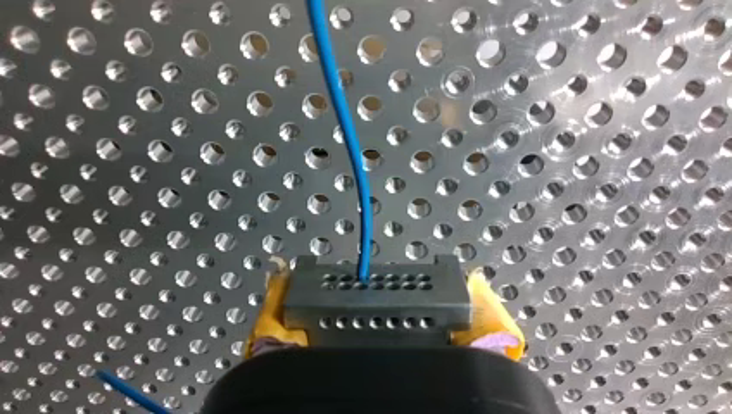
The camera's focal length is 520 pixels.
* **the grey connector at (377, 294) range from camera:** 12 centimeters
* **the perforated table at (606, 173) depth (from camera):** 20 centimeters
* **est. distance the perforated table at (606, 173) to the point at (182, 323):** 19 centimeters
* **the point at (249, 52) depth (from camera):** 18 centimeters
